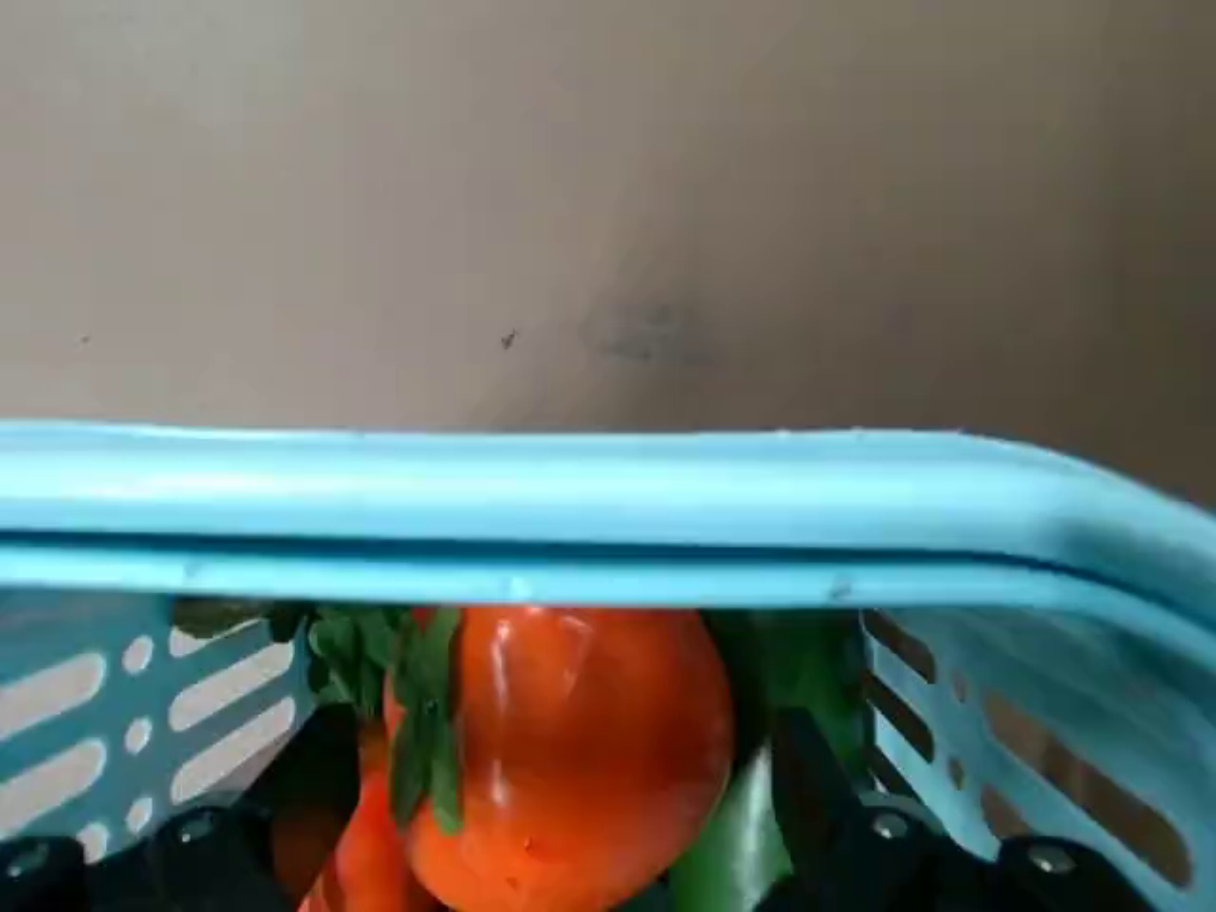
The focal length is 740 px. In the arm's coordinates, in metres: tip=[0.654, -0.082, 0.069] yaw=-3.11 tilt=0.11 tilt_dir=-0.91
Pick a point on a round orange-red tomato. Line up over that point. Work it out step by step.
Round orange-red tomato: at (563, 745)
Going straight down, the gripper lands at: (570, 716)
Gap right in the image ≈ 0.001 m
Gap up in the image ≈ 0.001 m
Image right, in the arm's axes = (cos(yaw), sin(yaw)) = (cos(-3.11), sin(-3.11)) = (-1.000, -0.032)
Image up, in the arm's axes = (-sin(yaw), cos(yaw)) = (0.032, -1.000)
Move = gap right * image right + gap up * image up = 0.001 * (-1.000, -0.032) + 0.001 * (0.032, -1.000) = (-0.001, -0.001) m
Goal = tip + move = (0.654, -0.082) + (-0.001, -0.001) = (0.653, -0.083) m
Distance to move = sqrt((-0.001)^2 + (-0.001)^2) = 0.001 m
Lined up before the move (within 0.02 m)? 0.001 < 0.02, so yes
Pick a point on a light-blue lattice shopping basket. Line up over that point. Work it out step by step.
Light-blue lattice shopping basket: at (570, 512)
Going straight down, the gripper lands at: (570, 716)
Gap right in the image ≈ 0.012 m
Gap up in the image ≈ 0.053 m
Image right, in the arm's axes = (cos(yaw), sin(yaw)) = (cos(-3.11), sin(-3.11)) = (-1.000, -0.032)
Image up, in the arm's axes = (-sin(yaw), cos(yaw)) = (0.032, -1.000)
Move = gap right * image right + gap up * image up = 0.012 * (-1.000, -0.032) + 0.053 * (0.032, -1.000) = (-0.010, -0.053) m
Goal = tip + move = (0.654, -0.082) + (-0.010, -0.053) = (0.644, -0.135) m
Distance to move = sqrt((-0.010)^2 + (-0.053)^2) = 0.054 m
Lined up before the move (within 0.02 m)? 0.054 >= 0.02, so no
